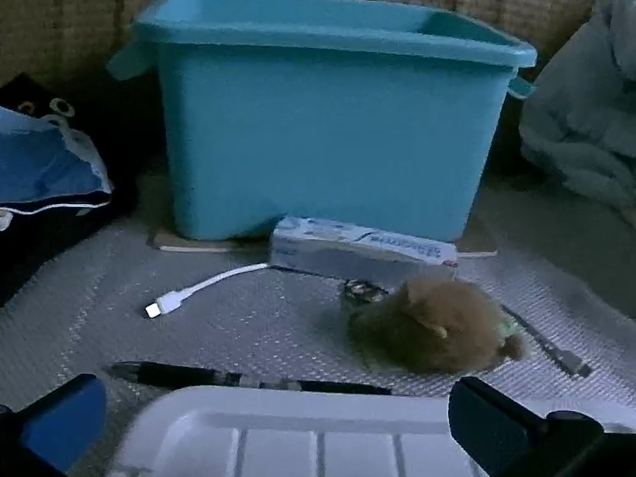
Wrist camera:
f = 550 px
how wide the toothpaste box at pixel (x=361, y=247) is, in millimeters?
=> 35 millimeters.
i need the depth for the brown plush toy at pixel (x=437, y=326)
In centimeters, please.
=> 25.5 centimeters.
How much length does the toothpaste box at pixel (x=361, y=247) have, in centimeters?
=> 11.8 centimeters.
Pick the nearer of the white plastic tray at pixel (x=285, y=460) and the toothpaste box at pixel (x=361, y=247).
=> The white plastic tray.
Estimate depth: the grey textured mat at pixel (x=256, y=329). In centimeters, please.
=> 30.2 centimeters.
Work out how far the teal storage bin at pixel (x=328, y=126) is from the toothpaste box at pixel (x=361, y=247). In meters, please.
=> 0.079 meters.
